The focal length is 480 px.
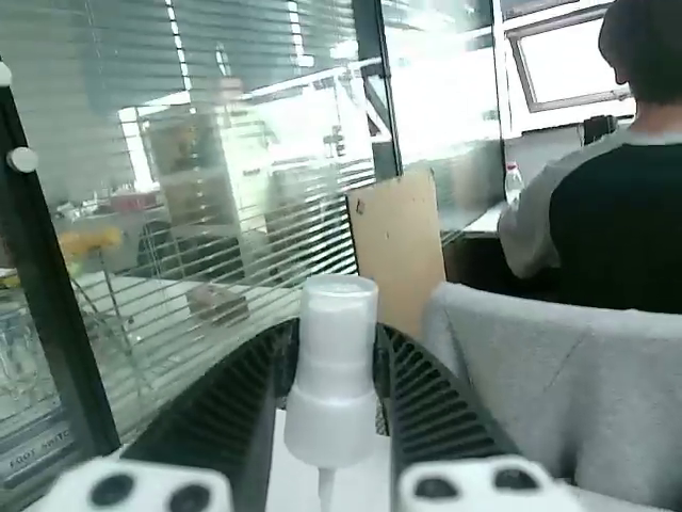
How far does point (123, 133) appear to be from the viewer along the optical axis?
0.766 m

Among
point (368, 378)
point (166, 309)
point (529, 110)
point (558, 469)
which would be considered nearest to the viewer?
point (368, 378)

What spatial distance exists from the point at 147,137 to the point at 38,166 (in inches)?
7.20

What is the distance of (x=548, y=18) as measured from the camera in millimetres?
2316

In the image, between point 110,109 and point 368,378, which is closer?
point 368,378

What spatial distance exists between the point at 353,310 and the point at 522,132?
272.1 cm

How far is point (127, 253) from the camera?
0.778m

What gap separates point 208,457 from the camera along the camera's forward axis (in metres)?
0.083

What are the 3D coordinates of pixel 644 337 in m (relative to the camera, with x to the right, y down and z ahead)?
(0.292, 0.081, 0.481)

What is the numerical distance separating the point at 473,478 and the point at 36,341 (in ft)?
2.485

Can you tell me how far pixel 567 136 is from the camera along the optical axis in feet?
8.004

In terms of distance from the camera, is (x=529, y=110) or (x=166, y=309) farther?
(x=529, y=110)

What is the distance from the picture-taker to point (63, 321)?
691mm

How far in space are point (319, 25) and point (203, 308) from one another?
29.04 inches

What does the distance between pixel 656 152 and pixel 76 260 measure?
875 millimetres

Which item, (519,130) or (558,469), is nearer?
(558,469)

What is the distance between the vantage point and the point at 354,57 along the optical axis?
51.13 inches

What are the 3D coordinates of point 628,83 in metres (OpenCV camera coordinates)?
(0.431, -0.268, 0.749)

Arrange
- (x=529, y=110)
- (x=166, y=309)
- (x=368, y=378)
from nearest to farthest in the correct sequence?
1. (x=368, y=378)
2. (x=166, y=309)
3. (x=529, y=110)

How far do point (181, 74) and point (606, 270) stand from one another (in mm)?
789

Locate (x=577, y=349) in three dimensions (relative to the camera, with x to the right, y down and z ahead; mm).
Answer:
(243, 100, 519)

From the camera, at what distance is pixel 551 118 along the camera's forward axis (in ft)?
8.114

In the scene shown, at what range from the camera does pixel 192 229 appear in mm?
881
